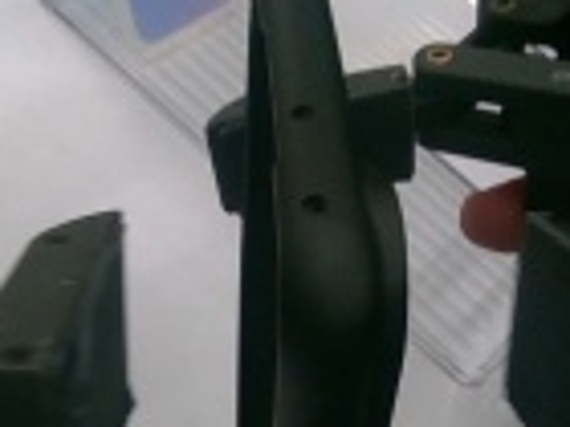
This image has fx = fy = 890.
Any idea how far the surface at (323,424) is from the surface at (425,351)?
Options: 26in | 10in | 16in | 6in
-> 10in
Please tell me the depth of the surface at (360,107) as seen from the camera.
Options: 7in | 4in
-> 7in
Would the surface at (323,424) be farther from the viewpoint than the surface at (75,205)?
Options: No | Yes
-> No
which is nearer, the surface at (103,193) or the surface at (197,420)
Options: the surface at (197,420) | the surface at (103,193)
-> the surface at (197,420)
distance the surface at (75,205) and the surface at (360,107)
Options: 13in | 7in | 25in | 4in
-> 7in
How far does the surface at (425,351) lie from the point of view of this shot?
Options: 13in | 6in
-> 13in
